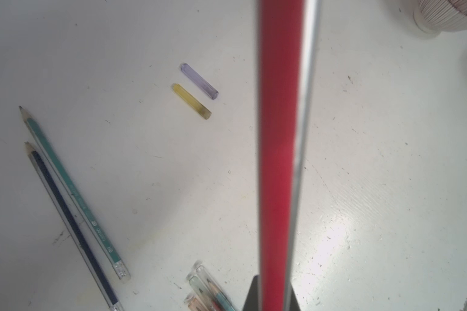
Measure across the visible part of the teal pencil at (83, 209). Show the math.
True size ≈ 18.9 cm
Edges: (21, 106), (127, 280)
Apparent size = sqrt((127 - 21)^2 + (280 - 106)^2) = 204 px
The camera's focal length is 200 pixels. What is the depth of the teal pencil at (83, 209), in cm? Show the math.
Distance from the camera = focal length * true size / apparent size = 200 * 18.9 / 204 = 18.5 cm
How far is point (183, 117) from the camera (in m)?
0.228
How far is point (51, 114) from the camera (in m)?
0.204
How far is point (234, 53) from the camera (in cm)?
25.3
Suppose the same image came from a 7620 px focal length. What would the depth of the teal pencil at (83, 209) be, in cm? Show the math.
Distance from the camera = focal length * true size / apparent size = 7620 * 18.9 / 204 = 706.0 cm
